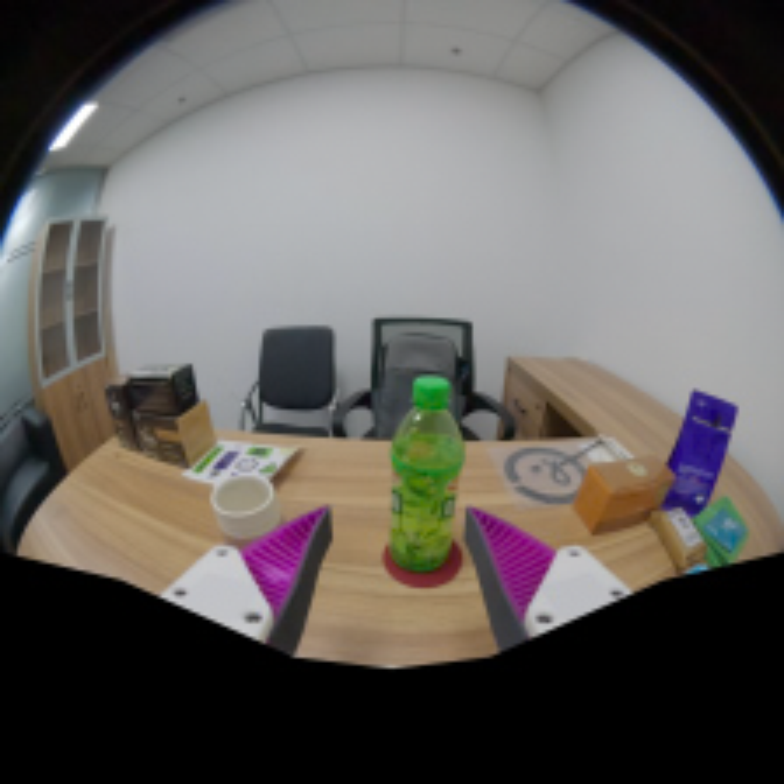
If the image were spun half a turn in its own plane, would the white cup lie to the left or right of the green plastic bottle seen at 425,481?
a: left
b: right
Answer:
b
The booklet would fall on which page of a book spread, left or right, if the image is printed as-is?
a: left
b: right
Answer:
a
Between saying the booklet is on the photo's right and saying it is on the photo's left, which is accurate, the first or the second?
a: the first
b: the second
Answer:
b
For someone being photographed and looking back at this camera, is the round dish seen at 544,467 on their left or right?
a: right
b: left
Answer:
b
